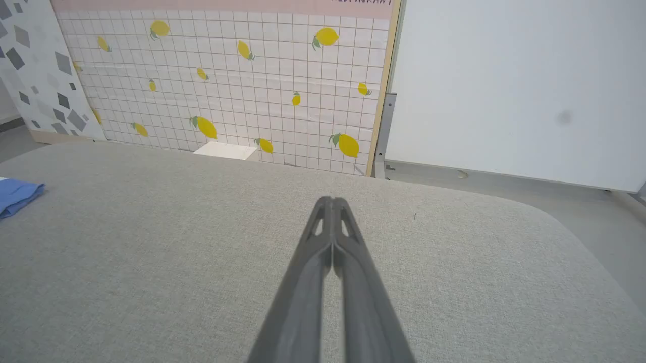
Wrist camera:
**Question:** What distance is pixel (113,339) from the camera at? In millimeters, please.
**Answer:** 204

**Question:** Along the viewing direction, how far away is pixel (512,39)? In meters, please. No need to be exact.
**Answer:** 0.83

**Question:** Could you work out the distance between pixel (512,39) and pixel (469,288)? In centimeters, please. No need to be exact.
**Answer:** 96

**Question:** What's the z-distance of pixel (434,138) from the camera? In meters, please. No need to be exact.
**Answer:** 1.05

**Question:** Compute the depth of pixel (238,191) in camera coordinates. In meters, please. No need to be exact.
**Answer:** 0.39

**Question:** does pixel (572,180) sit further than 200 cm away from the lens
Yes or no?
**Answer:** No.

